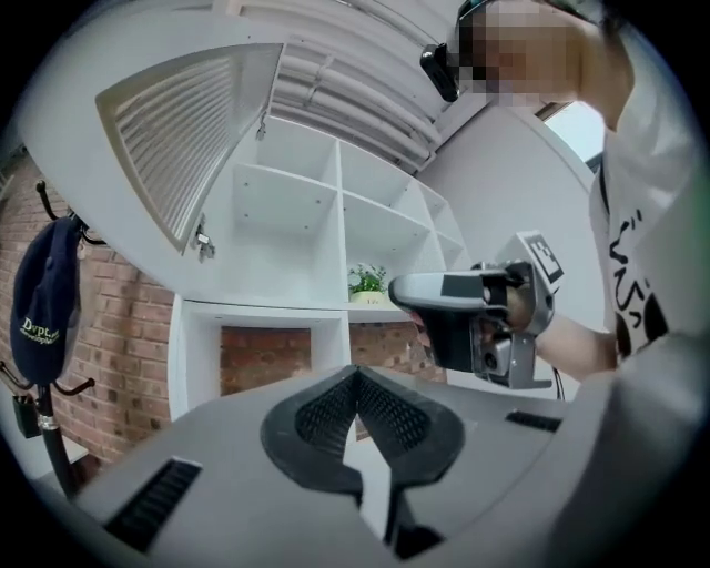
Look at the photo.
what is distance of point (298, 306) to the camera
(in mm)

281

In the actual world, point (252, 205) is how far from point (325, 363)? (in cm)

48.3

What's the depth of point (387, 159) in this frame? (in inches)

51.5

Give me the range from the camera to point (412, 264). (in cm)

69.5

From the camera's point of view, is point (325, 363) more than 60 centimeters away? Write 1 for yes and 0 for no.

0

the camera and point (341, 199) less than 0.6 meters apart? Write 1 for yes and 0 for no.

1

